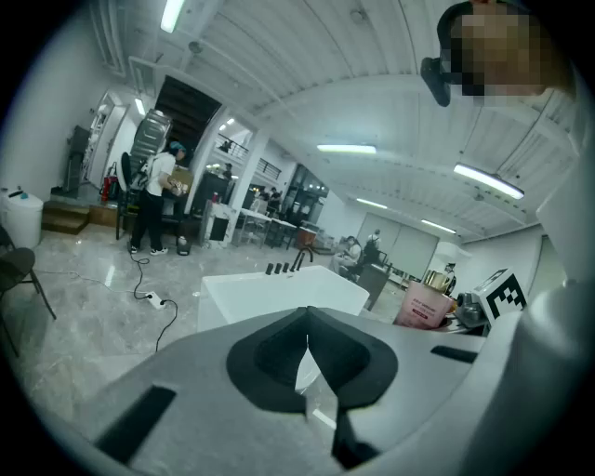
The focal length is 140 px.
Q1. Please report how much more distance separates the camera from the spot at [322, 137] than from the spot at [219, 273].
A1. 0.89 metres

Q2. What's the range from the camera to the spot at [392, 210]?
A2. 4.69 metres

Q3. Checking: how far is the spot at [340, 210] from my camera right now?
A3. 5.63 metres

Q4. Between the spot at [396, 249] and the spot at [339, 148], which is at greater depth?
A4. The spot at [396, 249]

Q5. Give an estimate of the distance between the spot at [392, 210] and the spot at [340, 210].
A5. 2.03 metres

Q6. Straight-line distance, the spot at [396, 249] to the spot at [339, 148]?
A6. 4.42 metres

